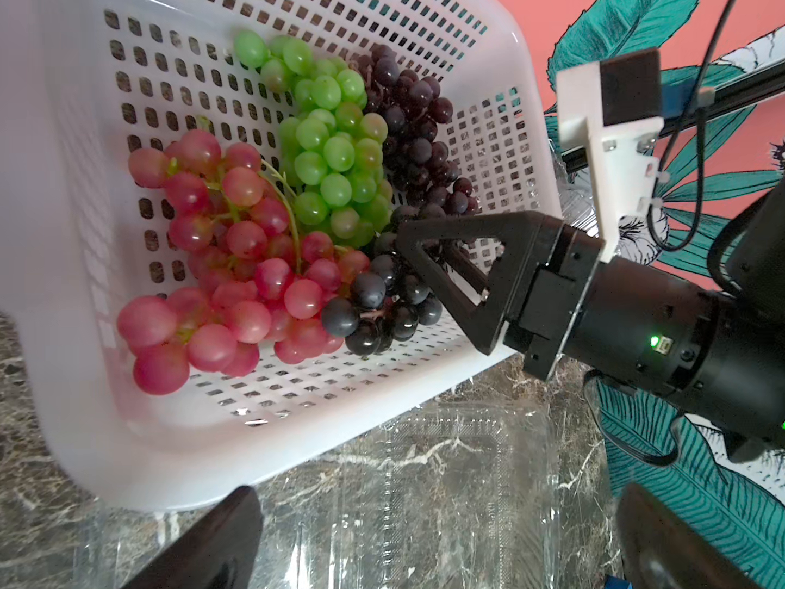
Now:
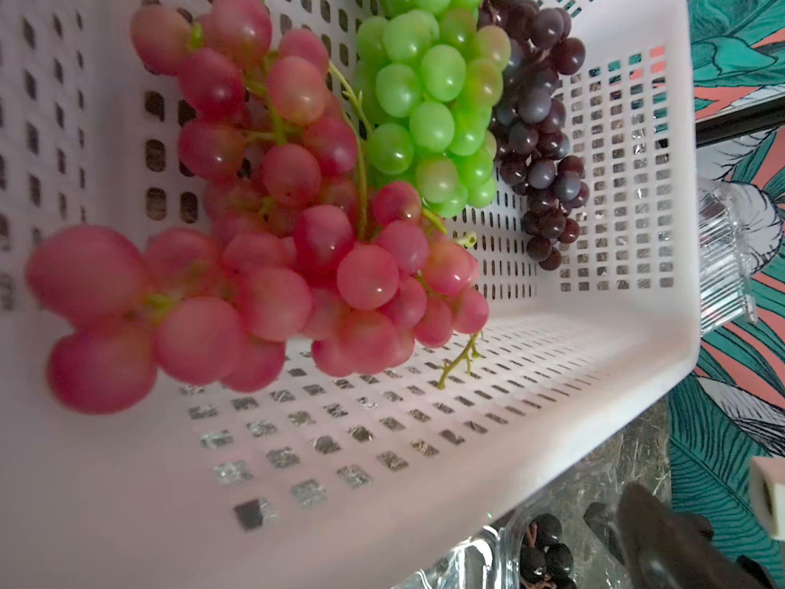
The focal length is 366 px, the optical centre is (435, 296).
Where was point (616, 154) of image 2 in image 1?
[498, 170]
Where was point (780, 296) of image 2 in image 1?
[672, 278]
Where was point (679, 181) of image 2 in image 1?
[541, 186]
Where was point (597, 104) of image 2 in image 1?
[481, 133]
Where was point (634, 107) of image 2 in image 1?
[506, 134]
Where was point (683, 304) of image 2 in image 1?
hidden
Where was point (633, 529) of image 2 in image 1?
on the gripper
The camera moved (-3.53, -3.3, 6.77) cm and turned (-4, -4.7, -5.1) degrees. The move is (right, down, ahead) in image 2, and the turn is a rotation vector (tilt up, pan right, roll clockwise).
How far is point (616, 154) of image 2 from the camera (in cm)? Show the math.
Match in image 1: (498, 170)
Lens distortion: small, but non-square pixels can throw off triangulation
Estimated depth ≈ 28.0 cm
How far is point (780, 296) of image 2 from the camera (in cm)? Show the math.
Match in image 1: (672, 278)
Lens distortion: small
Without the rotation = (672, 278) rotated by (4, 4.7, 5.1) degrees = (720, 274)
Parallax in x = 720 − 780 = -60 px
Pixels from centre = 720 − 435 = 285 px
Depth = (focal length × move right − pixels from centre × move ahead) / parallax = (366 × (-3.53) − 285 × 6.77) / (-60) = (-1291.98 − 1929.45) / (-60) = -3221.43 / (-60) = 53.7 cm
